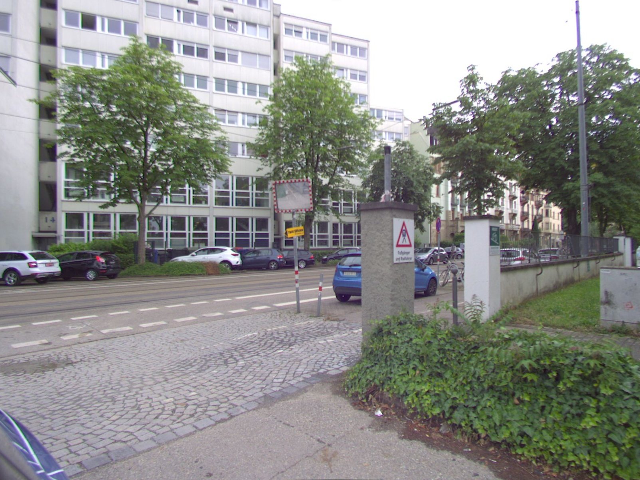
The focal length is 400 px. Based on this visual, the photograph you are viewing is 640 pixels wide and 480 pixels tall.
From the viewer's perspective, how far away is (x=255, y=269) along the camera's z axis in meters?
26.9

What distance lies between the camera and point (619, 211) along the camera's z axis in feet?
123

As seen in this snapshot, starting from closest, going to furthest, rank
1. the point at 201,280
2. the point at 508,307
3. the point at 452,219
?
the point at 508,307
the point at 201,280
the point at 452,219

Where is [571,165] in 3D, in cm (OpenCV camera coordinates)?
(1681, -485, 2589)

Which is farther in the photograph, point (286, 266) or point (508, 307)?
point (286, 266)

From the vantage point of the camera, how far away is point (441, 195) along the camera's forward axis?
60.6m

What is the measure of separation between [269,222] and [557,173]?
24553 millimetres

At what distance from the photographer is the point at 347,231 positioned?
50.8m

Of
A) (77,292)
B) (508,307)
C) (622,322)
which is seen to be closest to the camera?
(622,322)

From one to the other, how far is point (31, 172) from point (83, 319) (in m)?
26.9

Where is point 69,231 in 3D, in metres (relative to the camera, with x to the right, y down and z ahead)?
(-20.16, -0.68, 33.19)

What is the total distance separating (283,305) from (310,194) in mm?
3524

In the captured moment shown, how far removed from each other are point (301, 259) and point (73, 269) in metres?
12.1

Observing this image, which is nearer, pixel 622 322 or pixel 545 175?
pixel 622 322

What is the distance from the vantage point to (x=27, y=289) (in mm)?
16760

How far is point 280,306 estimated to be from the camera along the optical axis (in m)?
10.9

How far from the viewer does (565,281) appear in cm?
1063

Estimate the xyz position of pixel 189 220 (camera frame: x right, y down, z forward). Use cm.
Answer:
(-1140, -167, 3550)

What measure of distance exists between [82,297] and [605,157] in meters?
28.5

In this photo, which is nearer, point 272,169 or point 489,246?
point 489,246

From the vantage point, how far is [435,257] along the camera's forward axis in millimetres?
32164

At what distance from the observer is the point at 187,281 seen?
19.6m

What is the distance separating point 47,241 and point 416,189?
31.2m
